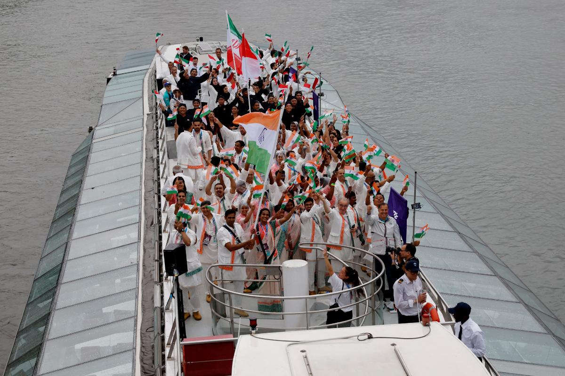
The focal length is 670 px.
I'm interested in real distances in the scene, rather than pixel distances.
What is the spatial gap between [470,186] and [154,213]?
14.9 meters

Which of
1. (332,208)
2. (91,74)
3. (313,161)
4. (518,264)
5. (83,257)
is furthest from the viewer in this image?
(91,74)

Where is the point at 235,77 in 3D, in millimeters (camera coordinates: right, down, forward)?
(-1466, -3420, 20797)

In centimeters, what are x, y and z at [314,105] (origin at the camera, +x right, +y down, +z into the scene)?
(105, -269, 2183)

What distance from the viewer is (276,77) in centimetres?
2325

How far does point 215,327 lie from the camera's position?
1016 cm

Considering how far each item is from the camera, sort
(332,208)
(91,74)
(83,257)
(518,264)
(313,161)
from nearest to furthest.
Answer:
(332,208), (313,161), (83,257), (518,264), (91,74)

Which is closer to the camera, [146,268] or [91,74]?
[146,268]

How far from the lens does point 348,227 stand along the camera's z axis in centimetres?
1202

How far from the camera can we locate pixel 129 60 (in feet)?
129

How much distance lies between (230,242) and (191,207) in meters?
1.05

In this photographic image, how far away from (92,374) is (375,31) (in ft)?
130

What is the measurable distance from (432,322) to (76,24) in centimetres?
4857

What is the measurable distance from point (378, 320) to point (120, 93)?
24.8 metres

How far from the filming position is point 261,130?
40.3 feet

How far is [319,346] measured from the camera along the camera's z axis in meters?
7.04

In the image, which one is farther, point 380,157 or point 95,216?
point 380,157

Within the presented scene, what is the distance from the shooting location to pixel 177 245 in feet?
32.2

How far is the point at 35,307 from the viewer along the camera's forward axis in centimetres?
1630

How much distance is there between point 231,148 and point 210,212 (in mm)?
4989

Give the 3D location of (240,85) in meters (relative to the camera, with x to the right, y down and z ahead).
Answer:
(-1.36, -3.33, 21.86)

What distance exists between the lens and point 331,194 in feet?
41.2

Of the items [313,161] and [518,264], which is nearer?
[313,161]
